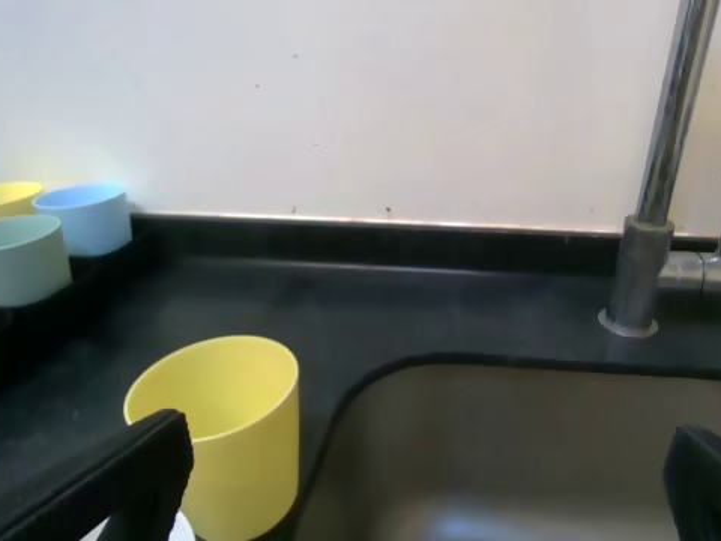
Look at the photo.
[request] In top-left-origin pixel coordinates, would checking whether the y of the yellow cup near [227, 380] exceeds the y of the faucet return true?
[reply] yes
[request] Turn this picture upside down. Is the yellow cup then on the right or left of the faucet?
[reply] right
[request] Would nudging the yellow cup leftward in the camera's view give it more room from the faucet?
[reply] yes
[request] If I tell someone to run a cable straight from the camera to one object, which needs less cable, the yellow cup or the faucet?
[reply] the yellow cup
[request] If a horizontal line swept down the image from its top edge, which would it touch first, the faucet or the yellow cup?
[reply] the faucet
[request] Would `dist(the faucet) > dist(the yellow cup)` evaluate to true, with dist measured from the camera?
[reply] yes
